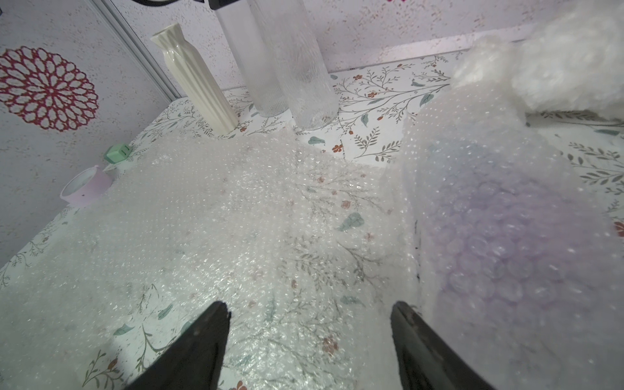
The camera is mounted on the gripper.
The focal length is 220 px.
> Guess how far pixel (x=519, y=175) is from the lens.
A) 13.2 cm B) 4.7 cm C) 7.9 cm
A
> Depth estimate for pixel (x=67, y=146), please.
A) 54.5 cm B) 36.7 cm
A
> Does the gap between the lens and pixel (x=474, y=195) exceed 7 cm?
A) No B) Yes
B
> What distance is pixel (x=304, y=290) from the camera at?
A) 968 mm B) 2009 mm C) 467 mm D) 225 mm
D
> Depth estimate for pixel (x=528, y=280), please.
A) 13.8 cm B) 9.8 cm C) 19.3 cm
B
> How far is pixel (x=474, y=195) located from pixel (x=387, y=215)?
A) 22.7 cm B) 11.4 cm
B
